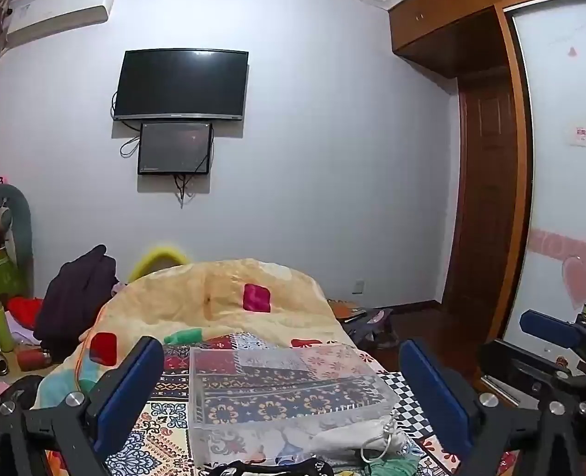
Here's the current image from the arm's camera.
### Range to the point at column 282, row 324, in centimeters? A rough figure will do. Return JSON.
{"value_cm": 76}

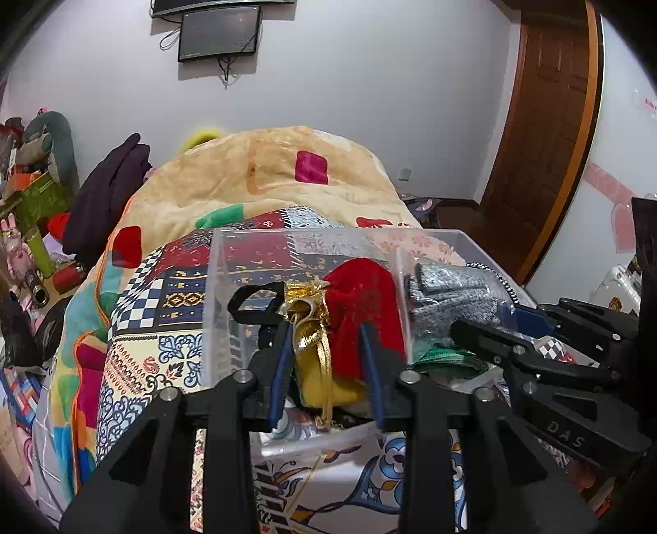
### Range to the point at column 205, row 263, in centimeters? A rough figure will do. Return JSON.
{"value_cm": 27}

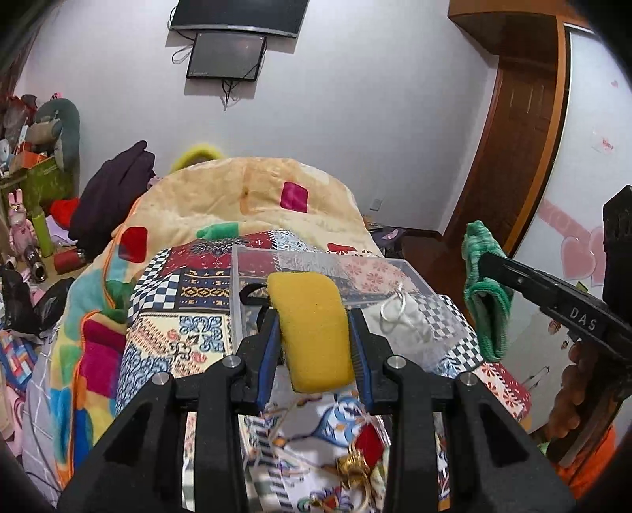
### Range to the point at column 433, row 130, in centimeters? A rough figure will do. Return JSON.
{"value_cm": 158}

